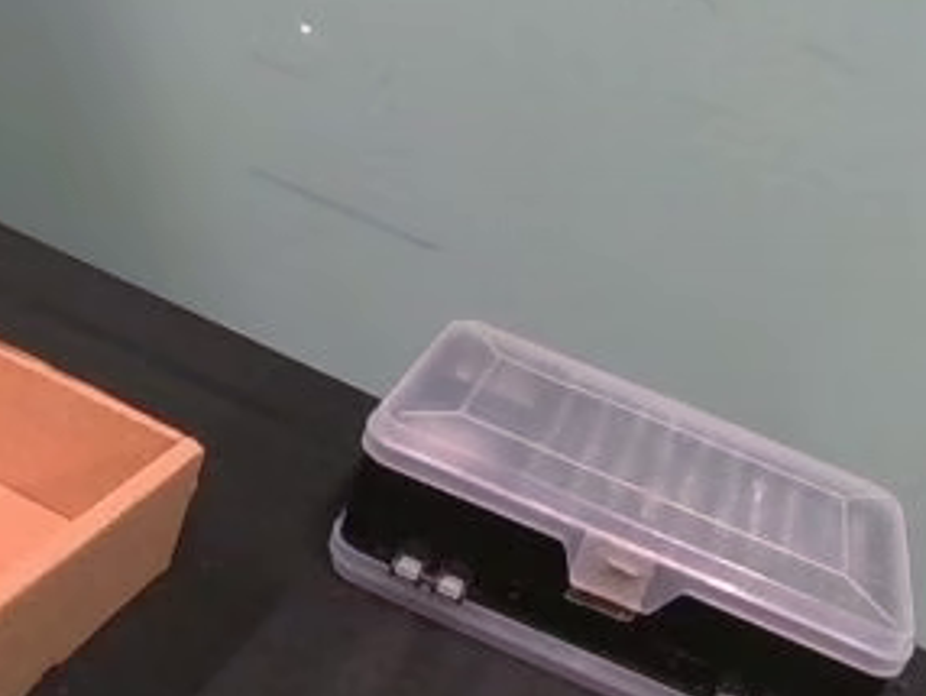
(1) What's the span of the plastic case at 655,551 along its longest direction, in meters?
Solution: Approx. 0.149 m
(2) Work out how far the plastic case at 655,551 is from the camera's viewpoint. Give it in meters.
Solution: Approx. 0.327 m
